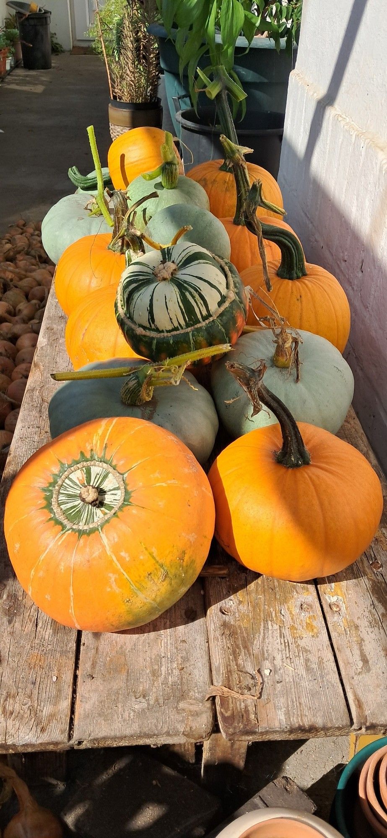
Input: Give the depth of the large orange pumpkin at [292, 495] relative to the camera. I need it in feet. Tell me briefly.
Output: I'd estimate 3.8 feet.
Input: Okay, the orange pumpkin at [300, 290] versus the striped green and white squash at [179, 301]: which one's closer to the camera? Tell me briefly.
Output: The striped green and white squash, it seems.
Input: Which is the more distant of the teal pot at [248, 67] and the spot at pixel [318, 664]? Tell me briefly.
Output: Looks like the teal pot at [248, 67].
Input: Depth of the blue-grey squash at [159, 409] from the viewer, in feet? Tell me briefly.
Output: It's roughly 4.2 feet from the lens.
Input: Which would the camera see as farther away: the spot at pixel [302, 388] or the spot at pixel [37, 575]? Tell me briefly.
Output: I think the spot at pixel [302, 388].
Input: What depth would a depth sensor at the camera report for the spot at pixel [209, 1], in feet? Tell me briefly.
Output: 7.0 feet.
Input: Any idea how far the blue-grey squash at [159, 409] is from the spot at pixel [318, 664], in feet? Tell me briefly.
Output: Somewhere around 1.4 feet.
